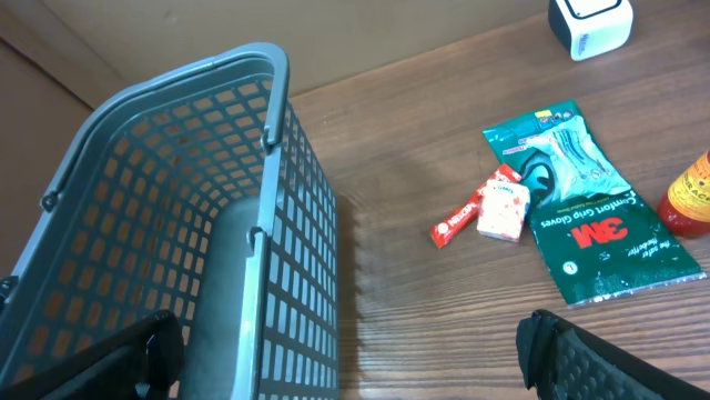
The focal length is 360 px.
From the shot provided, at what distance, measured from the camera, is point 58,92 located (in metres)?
0.600

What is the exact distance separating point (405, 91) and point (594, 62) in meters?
0.316

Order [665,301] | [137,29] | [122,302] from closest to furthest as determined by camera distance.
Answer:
[665,301]
[122,302]
[137,29]

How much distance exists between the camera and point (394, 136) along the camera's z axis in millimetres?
650

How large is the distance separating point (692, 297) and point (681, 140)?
21.5 cm

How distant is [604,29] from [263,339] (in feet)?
2.136

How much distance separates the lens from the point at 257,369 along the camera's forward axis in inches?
9.41

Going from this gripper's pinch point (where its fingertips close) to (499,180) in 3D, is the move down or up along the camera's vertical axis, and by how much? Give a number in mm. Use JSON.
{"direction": "up", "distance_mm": 63}

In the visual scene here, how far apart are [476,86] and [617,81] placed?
21.1 centimetres

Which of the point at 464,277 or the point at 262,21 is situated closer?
the point at 464,277

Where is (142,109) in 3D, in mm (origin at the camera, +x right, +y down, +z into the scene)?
(-287, -123, 480)

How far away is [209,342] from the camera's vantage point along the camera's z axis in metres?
0.542

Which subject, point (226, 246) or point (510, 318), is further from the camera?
point (226, 246)

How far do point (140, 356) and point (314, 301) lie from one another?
12.88 inches

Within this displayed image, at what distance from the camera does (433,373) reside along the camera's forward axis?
438 millimetres

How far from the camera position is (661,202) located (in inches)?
16.83

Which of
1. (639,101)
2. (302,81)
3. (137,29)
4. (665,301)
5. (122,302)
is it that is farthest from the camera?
(302,81)

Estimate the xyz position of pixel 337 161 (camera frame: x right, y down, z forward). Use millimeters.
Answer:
(-34, -73, 665)

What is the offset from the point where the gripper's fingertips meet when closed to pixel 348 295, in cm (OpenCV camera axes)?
(-0.9, 10.3, 43.1)

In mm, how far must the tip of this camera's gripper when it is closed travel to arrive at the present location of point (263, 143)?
266

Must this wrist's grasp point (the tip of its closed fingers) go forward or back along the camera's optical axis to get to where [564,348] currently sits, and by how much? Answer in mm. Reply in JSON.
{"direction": "back", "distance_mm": 17}

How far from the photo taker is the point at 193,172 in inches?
22.97

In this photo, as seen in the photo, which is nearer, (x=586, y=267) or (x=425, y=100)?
(x=586, y=267)

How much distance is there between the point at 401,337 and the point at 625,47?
0.582 m

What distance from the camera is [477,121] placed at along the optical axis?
60.4 centimetres

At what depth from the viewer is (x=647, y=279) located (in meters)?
0.398

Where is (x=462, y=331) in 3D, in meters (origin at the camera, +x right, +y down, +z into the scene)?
(0.133, 0.163, 0.451)
